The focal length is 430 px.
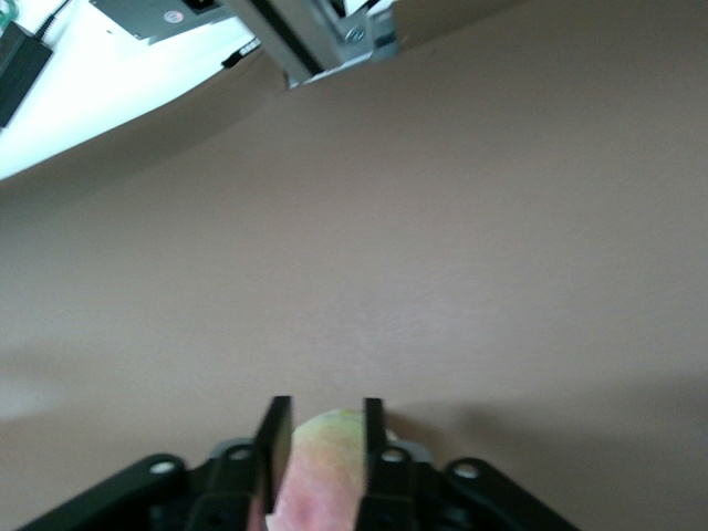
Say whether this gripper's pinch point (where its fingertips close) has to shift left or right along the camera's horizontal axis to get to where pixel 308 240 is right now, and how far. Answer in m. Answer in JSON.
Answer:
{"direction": "left", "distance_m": 0.022}

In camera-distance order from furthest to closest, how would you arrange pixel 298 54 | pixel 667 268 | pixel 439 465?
pixel 298 54
pixel 439 465
pixel 667 268

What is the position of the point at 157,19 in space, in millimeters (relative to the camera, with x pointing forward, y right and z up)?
(390, -183, 228)

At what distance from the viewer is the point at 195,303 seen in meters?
0.32

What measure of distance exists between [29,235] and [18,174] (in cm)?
8.5

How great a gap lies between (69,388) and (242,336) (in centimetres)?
18.7

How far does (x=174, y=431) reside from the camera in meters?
0.31

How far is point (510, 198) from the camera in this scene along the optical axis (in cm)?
24.3

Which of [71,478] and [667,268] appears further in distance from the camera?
[71,478]

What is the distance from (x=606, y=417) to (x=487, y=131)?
168mm

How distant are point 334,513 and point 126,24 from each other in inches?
17.54

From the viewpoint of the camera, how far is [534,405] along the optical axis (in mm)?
217

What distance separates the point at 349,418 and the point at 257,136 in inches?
8.98

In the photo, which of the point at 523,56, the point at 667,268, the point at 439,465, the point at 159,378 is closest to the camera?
the point at 667,268

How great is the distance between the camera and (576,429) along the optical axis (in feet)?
0.68

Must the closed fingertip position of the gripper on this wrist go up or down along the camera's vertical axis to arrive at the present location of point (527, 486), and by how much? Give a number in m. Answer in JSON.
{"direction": "down", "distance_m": 0.049}

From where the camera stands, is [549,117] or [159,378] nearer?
[549,117]

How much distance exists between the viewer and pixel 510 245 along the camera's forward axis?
23.8cm

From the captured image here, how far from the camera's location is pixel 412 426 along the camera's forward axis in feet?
0.79

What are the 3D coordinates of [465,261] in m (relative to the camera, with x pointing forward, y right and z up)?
(0.246, 0.062, 0.003)

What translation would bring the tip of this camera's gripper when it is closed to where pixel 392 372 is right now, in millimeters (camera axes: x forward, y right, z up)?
(87, 31, -2)

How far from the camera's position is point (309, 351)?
10.86 inches

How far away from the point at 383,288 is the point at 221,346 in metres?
0.13

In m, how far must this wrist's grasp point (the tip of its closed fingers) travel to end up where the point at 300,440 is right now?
0.04

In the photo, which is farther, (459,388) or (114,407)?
(114,407)

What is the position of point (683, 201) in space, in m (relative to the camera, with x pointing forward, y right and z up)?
(0.208, 0.160, 0.032)

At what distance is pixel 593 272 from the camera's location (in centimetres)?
21.8
